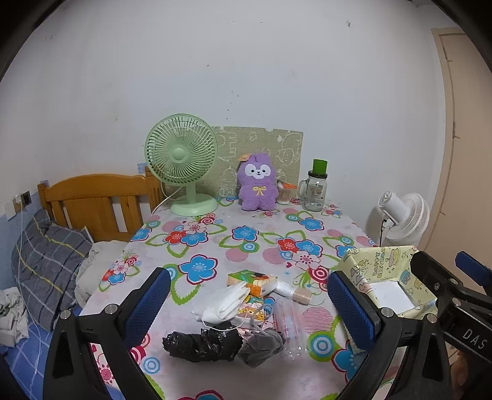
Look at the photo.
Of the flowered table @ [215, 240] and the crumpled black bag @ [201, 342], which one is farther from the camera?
flowered table

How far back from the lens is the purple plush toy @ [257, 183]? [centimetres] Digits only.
64.4

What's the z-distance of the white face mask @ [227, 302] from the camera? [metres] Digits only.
0.231

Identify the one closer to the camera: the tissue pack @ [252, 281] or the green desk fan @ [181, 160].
tissue pack

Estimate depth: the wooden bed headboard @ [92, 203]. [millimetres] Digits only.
702

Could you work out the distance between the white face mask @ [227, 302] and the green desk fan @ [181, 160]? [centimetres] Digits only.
39.9

